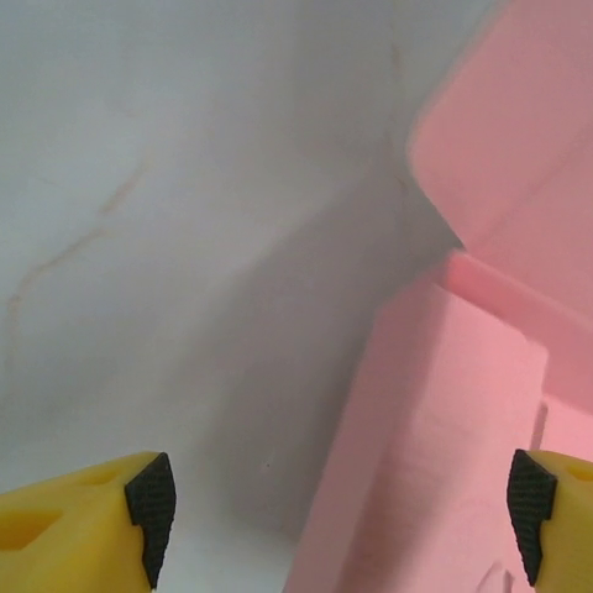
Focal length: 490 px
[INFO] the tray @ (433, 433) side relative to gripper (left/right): Right.
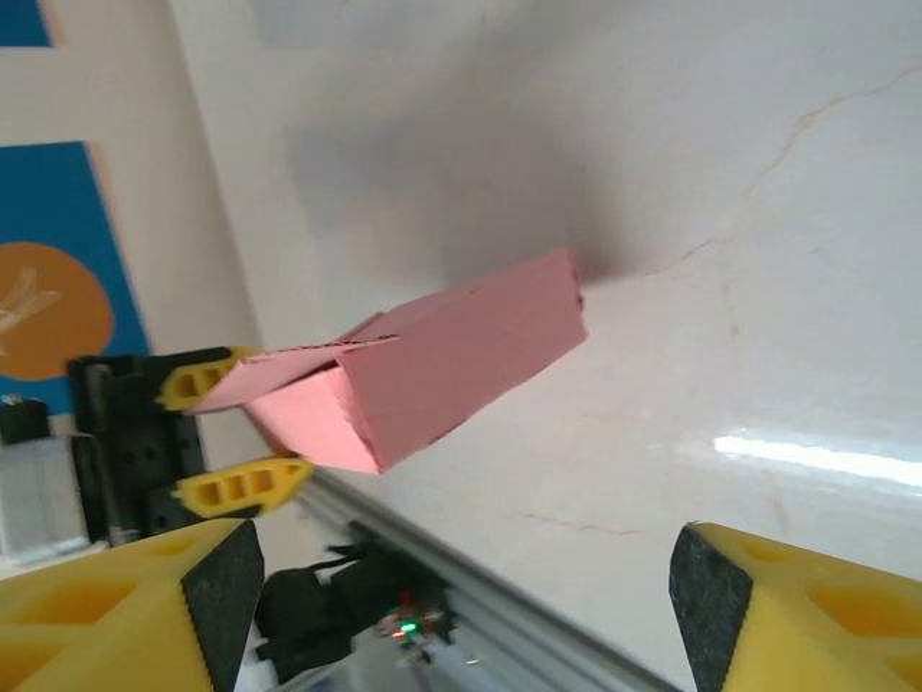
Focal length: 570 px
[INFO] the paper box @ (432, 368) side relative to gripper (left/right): Left.
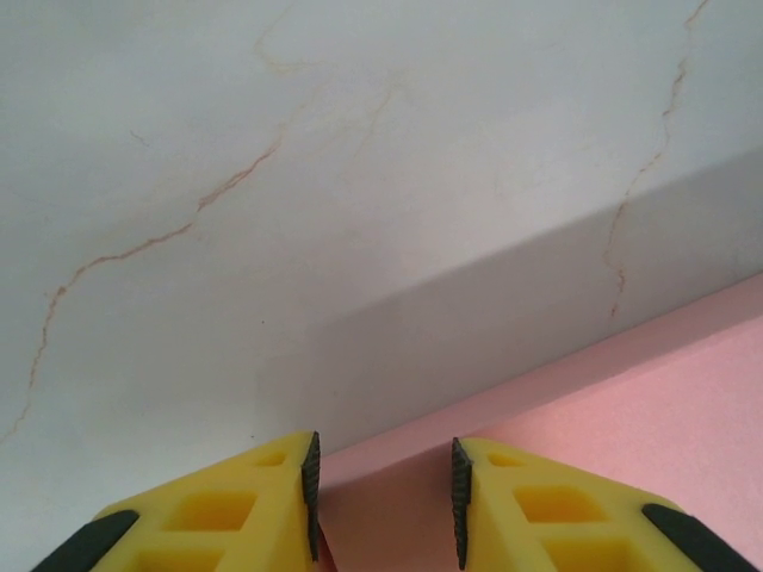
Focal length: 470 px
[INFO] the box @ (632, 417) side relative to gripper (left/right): Right.
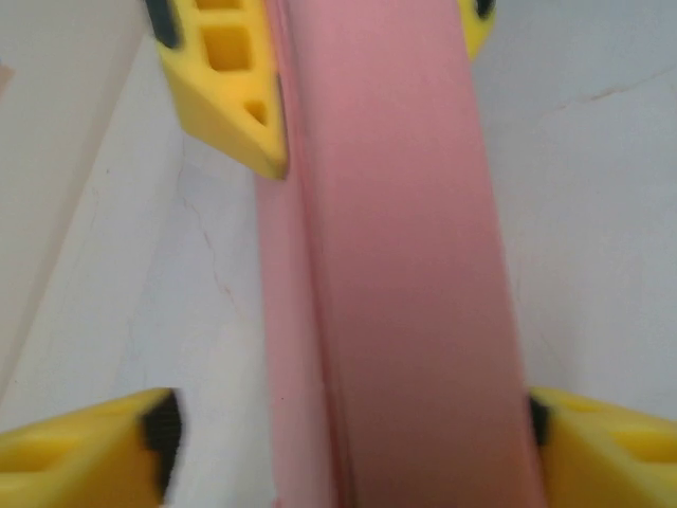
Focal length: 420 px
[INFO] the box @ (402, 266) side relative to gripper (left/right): Right.
